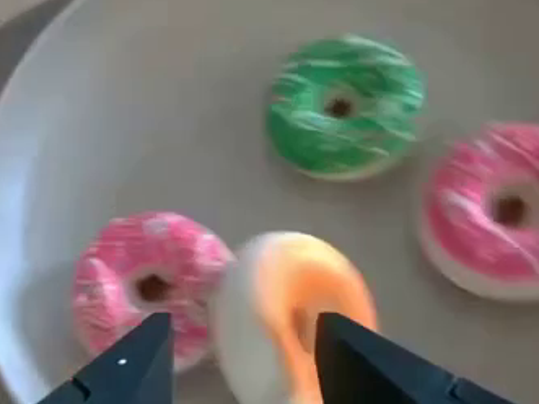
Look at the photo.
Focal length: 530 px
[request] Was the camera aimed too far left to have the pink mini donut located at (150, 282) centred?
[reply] no
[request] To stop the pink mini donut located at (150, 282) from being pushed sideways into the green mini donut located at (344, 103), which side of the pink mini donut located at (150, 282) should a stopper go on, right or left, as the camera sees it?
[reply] right
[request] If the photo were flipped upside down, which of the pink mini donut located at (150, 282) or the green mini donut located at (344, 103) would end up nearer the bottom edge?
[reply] the green mini donut
